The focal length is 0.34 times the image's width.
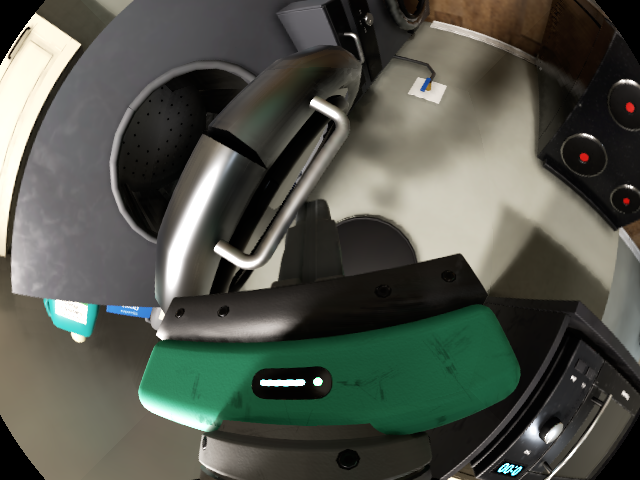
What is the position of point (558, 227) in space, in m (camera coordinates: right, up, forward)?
(0.836, 0.044, 0.440)

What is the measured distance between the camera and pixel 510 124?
559mm

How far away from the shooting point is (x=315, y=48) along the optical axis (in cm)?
15.1

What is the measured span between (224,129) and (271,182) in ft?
0.227

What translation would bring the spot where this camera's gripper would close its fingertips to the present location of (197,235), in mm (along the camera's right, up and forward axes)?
(-74, -16, -27)

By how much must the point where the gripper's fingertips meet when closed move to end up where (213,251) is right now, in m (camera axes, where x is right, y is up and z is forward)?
(-0.070, -0.026, -0.012)

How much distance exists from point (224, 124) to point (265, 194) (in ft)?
0.242

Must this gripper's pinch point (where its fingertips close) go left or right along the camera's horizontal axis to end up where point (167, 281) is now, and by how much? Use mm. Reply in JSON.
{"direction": "left", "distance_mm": 111}

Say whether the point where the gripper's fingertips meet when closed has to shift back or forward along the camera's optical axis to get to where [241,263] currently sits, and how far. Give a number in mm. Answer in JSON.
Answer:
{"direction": "back", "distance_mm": 19}

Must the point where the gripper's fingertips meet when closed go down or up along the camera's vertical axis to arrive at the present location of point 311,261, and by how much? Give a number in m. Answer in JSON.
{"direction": "down", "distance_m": 0.028}

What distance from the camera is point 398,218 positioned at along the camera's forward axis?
0.659m

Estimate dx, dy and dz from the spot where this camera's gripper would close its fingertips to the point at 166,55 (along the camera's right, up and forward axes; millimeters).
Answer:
(-248, 283, 52)

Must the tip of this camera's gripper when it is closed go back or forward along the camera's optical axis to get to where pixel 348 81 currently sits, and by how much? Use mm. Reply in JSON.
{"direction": "forward", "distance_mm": 40}

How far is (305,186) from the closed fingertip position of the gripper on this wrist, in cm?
2.4

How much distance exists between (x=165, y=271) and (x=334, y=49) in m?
0.240

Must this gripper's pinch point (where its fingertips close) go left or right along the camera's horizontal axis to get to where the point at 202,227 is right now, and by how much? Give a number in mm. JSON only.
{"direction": "left", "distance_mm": 70}

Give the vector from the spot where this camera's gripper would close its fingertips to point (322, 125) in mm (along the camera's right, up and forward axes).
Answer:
(6, 95, 47)

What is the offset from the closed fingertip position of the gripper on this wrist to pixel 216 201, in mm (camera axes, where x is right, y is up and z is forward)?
(-59, 5, -30)

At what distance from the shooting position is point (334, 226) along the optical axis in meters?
0.114

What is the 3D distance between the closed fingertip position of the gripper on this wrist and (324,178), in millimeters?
658
